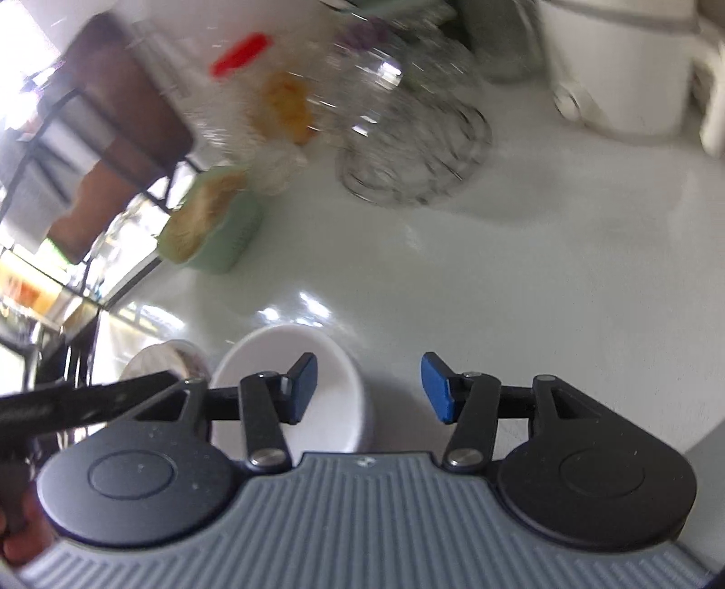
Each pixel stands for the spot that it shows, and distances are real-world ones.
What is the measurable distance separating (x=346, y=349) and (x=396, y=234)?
4.31 inches

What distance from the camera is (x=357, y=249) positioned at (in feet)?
0.989

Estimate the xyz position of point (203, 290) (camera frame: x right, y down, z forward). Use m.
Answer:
(-0.202, 0.013, 0.374)

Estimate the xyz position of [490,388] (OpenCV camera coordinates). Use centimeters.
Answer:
(3.4, 3.0, 8.4)

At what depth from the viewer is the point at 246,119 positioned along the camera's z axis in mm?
333

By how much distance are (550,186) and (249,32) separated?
43.9cm

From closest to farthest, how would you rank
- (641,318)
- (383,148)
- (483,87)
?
(641,318)
(383,148)
(483,87)

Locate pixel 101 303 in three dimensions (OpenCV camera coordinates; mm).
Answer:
(-504, 45, 482)

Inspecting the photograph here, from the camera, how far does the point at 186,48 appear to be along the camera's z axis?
0.341 meters

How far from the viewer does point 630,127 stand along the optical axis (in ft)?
0.709

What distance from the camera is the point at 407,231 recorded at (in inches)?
11.32

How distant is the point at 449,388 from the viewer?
9.2 centimetres

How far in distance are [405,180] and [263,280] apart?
0.177 meters

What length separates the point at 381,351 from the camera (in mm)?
246

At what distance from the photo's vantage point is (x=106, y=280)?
510 mm

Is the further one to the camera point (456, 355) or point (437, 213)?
point (437, 213)

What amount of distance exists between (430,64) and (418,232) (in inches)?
6.55

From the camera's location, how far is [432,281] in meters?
0.256

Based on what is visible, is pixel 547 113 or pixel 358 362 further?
pixel 547 113

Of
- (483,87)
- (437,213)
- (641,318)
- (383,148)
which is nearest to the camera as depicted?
(641,318)

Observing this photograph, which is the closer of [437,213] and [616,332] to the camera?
[616,332]

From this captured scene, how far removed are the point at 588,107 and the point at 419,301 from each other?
0.245 m

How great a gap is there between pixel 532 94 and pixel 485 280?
0.246 meters
